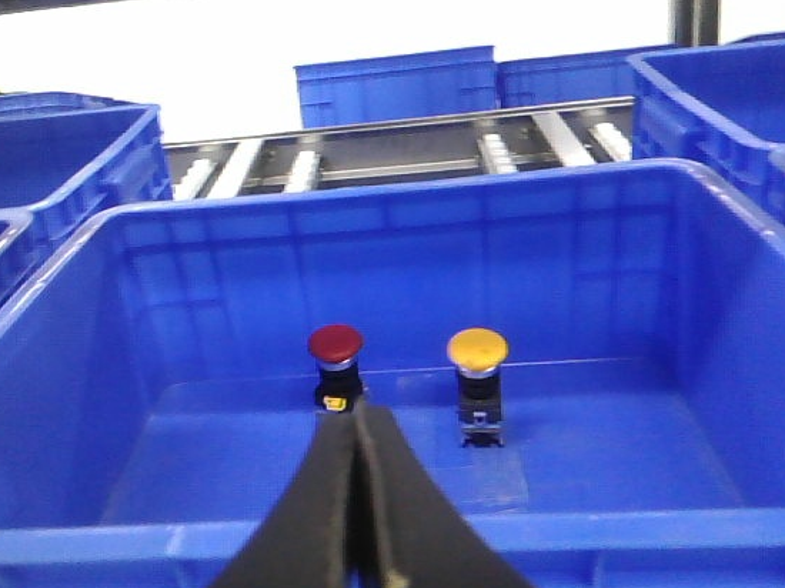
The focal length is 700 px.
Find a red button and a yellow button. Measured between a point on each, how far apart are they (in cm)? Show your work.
Red button: at (336, 344), depth ≈ 47.9 cm
Yellow button: at (475, 348), depth ≈ 45.3 cm
Gap in the image plane ≈ 9.1 cm
Depth gap = 47.9 − 45.3 = 2.6 cm
Straight-line distance = √(gap in the image plane² + depth gap²) = √(9.1² + 2.6²) = 9.5 cm
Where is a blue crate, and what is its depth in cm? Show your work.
Position in the image: (443, 82)
Edge pixels: (300, 97), (494, 77)
Size in pixels = √((494 − 300)² + (97 − 77)²) = 195 px
Physical size ≈ 39.9 cm
Distance from the camera = focal length × physical size ÷ size in pixels = 700 × 39.9 ÷ 195 = 143.2 cm
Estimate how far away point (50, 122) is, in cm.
80.9
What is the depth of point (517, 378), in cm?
53.6
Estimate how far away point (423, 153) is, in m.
1.142
